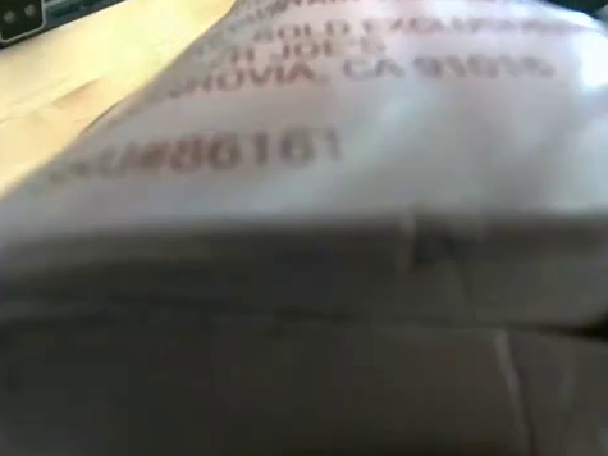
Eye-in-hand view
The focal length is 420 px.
Input: How far off is the point at (123, 67) from whoever took this picture?
[A] 21.6 cm
[B] 72.4 cm
[C] 132.6 cm
[D] 39.6 cm
Output: [D]
Input: What's the camera's distance to the point at (65, 65)?
[A] 36.7 cm
[B] 80.6 cm
Output: [A]
Input: What's the range from the camera to the point at (1, 90)?
[A] 60.6 cm
[B] 33.1 cm
[C] 18.1 cm
Output: [B]
Input: Measure the straight-line distance from the point at (1, 90) to the point at (94, 103).
[A] 27.7 cm
[B] 3.2 cm
[C] 6.6 cm
[D] 13.5 cm
Output: [C]
Input: please estimate depth for the point at (127, 54)
[A] 88.5 cm
[B] 194.0 cm
[C] 40.4 cm
[D] 18.4 cm
Output: [C]
Input: At what distance from the camera does the point at (54, 42) appear?
[A] 36.9 cm
[B] 71.7 cm
Output: [A]
Input: Depth reading at the point at (94, 103)?
[A] 57.1 cm
[B] 36.8 cm
[C] 88.6 cm
[D] 23.7 cm
Output: [B]
